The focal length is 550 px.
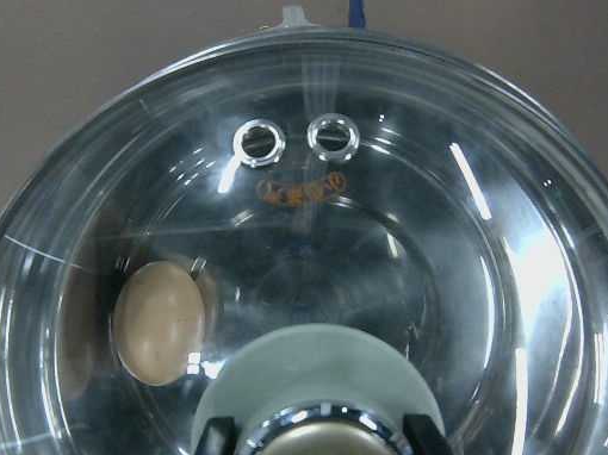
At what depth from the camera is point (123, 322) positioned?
0.801ft

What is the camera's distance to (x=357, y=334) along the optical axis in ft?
0.526

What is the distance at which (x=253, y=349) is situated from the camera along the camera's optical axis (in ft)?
0.531

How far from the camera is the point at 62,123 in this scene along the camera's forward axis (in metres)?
0.320

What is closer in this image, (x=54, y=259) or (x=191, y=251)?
(x=54, y=259)

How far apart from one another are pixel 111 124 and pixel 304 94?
70mm

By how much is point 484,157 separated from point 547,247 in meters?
0.041

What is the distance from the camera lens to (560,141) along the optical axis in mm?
187

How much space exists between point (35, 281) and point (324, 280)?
0.140m

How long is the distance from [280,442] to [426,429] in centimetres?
4.0

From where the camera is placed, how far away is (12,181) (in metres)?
0.321

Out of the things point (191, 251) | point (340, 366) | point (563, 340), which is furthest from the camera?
point (191, 251)

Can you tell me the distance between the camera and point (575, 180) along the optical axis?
0.624 feet

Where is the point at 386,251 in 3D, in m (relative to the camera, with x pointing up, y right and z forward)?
(-0.012, 0.041, 0.278)

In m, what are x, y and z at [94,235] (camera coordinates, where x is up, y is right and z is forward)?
(-0.003, -0.082, 0.214)

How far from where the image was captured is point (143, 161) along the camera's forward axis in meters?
0.216

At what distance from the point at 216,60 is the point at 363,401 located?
0.122 meters

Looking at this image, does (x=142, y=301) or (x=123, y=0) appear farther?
(x=123, y=0)

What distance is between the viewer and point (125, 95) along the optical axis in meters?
0.191

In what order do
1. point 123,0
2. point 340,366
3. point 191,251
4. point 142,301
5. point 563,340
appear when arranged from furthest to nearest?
1. point 123,0
2. point 191,251
3. point 142,301
4. point 563,340
5. point 340,366

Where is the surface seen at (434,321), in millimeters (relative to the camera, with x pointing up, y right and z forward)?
(-47, 65, 279)

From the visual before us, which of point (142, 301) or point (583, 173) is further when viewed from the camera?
point (142, 301)

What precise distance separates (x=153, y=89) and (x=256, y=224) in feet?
0.321
